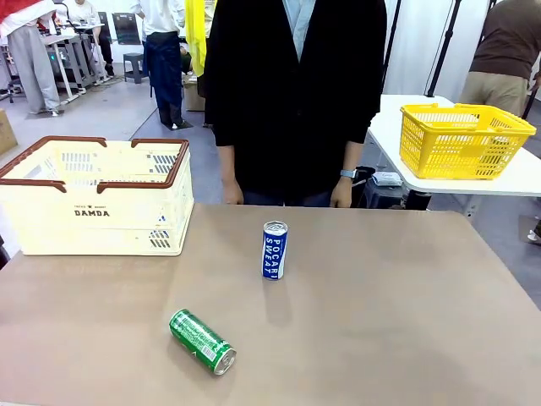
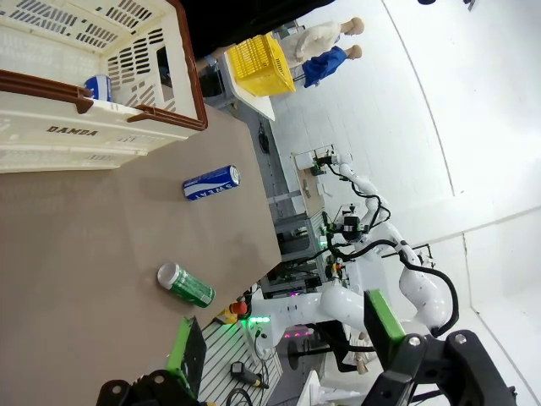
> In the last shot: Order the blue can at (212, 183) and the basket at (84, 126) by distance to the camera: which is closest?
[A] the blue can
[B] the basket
B
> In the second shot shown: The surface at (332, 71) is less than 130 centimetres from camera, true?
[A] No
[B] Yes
A
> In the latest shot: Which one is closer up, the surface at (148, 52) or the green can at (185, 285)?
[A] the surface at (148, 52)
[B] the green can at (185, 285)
A
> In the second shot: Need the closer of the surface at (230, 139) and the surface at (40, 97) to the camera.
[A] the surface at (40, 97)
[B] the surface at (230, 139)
A
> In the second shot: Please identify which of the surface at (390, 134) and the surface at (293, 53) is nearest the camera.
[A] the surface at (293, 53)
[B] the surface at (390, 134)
A
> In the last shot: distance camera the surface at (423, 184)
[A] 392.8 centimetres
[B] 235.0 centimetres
A
